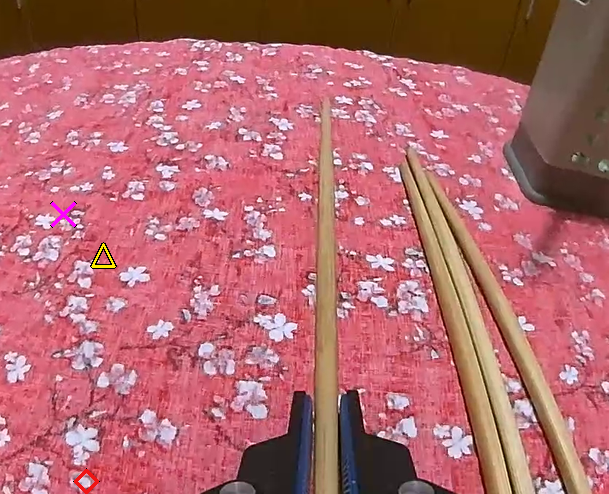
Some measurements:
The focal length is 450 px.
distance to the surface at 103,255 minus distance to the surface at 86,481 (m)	0.06
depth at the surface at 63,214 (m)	0.18
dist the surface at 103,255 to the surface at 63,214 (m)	0.04
